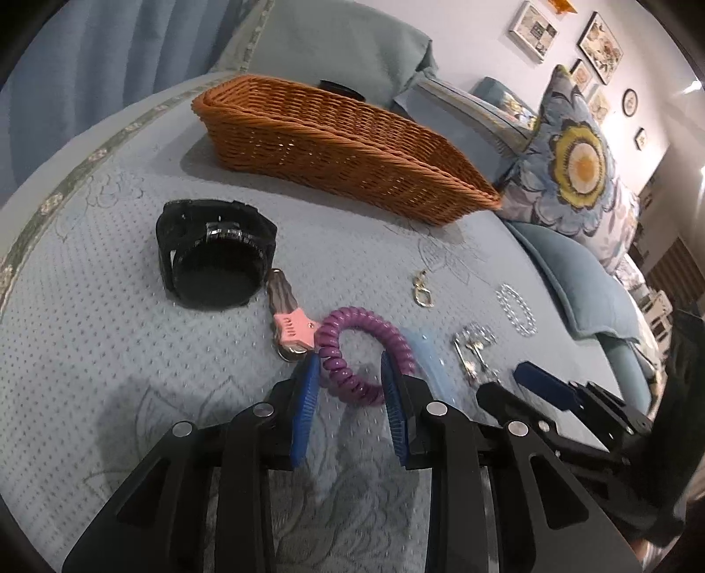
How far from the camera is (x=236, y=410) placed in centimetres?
9.7

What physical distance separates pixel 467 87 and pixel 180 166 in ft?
4.95

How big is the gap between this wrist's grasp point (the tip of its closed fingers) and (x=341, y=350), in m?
0.009

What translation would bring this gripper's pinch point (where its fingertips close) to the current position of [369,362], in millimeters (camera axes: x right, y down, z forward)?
(9, 2, 6)

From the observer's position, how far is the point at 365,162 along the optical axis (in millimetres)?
187

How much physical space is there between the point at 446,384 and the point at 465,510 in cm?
11.2

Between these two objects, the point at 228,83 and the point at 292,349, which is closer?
the point at 292,349

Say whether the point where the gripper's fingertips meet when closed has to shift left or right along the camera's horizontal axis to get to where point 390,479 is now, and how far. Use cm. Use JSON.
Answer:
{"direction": "right", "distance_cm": 1.8}

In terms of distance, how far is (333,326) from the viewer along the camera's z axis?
13.0cm

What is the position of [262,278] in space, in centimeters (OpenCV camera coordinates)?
(-4.4, -0.6, 12.7)

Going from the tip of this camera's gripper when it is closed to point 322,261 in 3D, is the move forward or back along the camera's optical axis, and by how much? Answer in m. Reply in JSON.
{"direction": "forward", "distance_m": 0.040}

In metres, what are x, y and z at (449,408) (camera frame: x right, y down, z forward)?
(0.030, 0.036, 0.075)

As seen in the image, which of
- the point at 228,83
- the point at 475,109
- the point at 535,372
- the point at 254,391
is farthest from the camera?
the point at 475,109

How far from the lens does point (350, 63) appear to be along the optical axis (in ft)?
2.57

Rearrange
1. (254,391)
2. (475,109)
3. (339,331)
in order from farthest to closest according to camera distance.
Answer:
(475,109) > (339,331) > (254,391)

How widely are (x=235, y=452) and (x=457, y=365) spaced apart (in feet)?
0.46

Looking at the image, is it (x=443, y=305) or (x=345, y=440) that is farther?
(x=443, y=305)

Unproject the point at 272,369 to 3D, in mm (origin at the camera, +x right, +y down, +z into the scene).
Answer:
(-36, 35, 116)

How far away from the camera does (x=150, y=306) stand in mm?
106

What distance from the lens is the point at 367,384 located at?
0.12 meters

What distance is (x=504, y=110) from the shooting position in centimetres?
93.7

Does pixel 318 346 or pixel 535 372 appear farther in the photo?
pixel 535 372

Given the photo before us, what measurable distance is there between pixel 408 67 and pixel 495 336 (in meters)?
1.17

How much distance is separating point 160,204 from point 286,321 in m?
0.13

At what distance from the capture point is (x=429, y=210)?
243 mm

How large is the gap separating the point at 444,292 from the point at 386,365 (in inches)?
4.38

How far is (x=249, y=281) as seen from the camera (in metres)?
0.12
